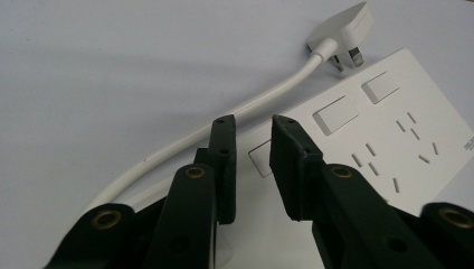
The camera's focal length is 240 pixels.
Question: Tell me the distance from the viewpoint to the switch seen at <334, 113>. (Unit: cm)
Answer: 13.4 centimetres

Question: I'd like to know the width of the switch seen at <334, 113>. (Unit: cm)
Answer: 1.4 centimetres

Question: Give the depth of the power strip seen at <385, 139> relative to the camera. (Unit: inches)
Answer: 5.5 inches

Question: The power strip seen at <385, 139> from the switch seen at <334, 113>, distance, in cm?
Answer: 3.5 centimetres

